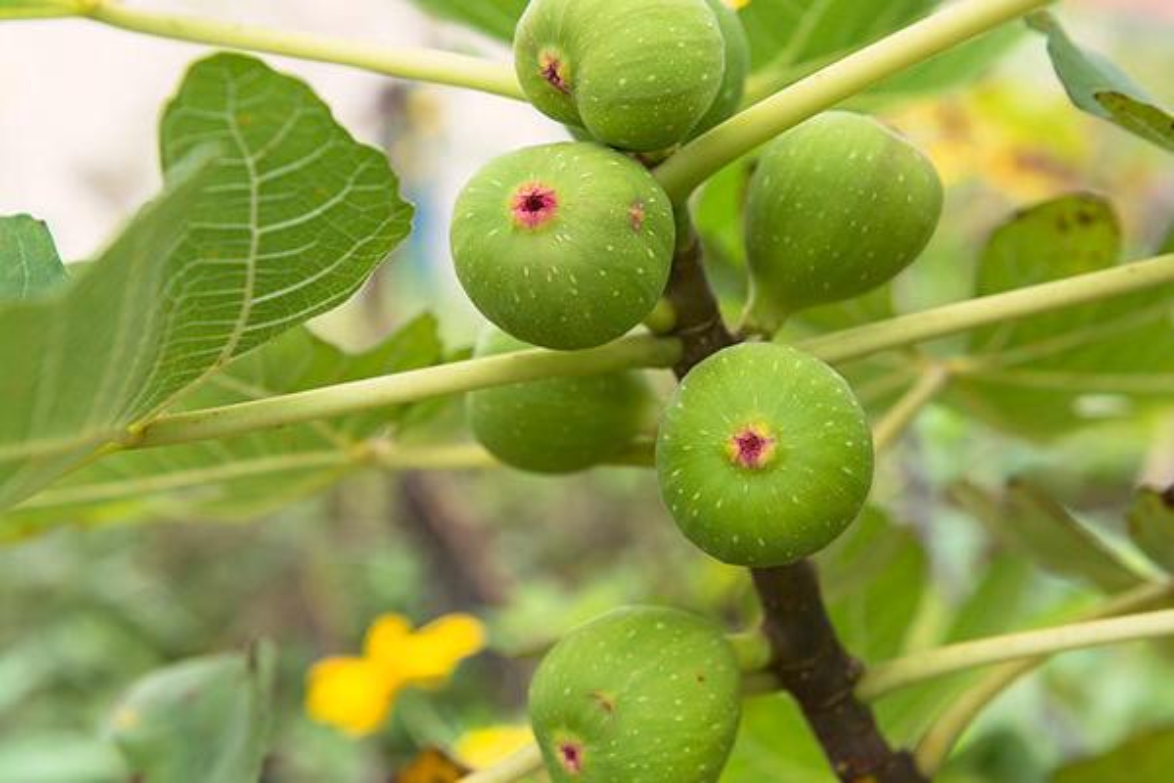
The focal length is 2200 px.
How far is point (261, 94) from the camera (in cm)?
36.7
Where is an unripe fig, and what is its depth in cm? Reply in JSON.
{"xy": [764, 455], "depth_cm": 37.9}
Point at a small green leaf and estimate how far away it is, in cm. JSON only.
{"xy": [1047, 535], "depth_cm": 51.7}
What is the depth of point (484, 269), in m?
0.381
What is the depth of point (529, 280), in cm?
37.7
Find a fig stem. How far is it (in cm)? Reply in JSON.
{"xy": [404, 390], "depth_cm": 40.3}
